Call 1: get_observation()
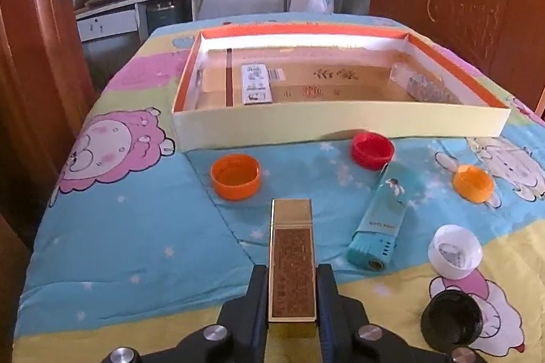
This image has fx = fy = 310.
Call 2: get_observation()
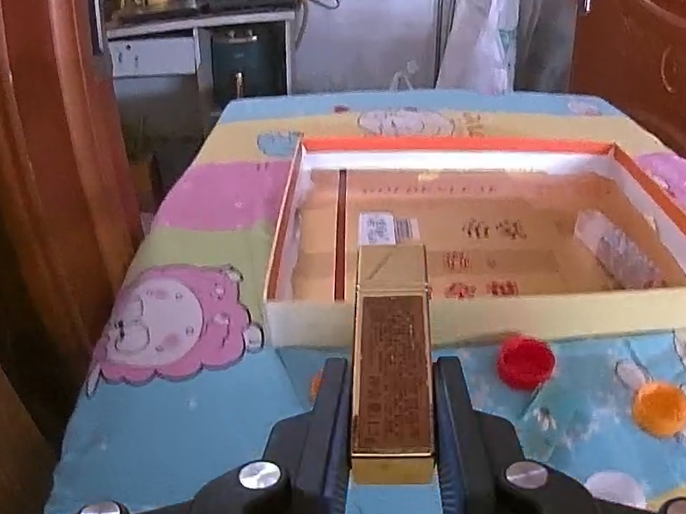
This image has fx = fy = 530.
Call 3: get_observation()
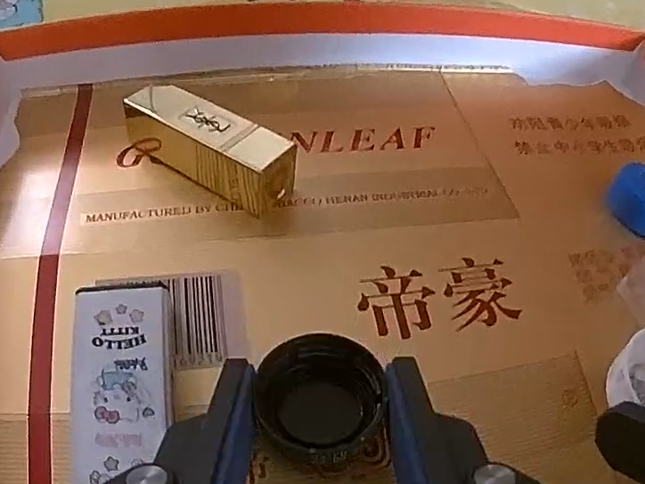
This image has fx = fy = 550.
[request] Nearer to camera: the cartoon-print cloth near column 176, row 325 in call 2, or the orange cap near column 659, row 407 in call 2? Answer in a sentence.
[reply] The nearer one is the orange cap.
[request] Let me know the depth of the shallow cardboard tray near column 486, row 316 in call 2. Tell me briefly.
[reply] Around 27.7 centimeters.
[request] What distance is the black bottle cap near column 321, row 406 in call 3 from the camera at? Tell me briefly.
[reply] Roughly 12.3 centimeters.
